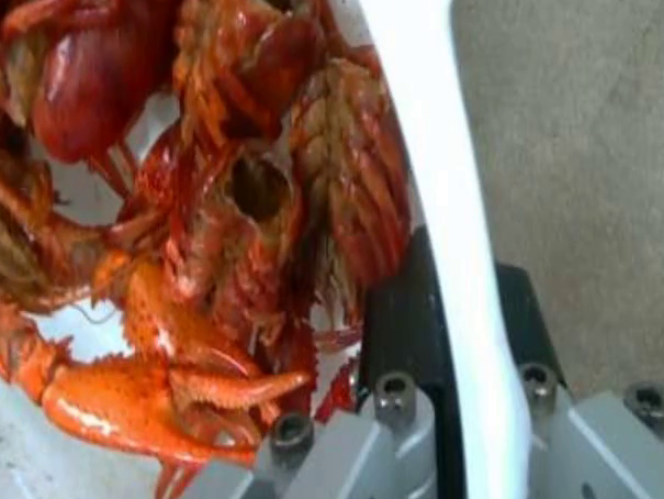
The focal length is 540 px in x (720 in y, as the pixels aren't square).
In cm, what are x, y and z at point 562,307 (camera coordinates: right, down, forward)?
(31.1, 5.9, 69.9)

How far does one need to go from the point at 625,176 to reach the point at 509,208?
5.78 inches

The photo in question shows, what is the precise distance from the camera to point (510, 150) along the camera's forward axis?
690mm

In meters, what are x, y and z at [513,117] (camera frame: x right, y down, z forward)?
(0.238, -0.129, 0.680)

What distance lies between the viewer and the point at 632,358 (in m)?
0.671

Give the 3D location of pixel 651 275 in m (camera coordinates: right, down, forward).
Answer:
(0.405, 0.025, 0.642)

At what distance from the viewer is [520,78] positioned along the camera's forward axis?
0.666 meters

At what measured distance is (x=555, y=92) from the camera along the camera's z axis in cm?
65.1

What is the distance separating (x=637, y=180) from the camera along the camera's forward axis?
62.9cm

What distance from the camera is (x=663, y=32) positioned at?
58.7 cm

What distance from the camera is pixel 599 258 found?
0.666 m

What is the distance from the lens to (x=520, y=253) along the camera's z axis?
0.710 metres

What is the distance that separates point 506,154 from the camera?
27.31 inches
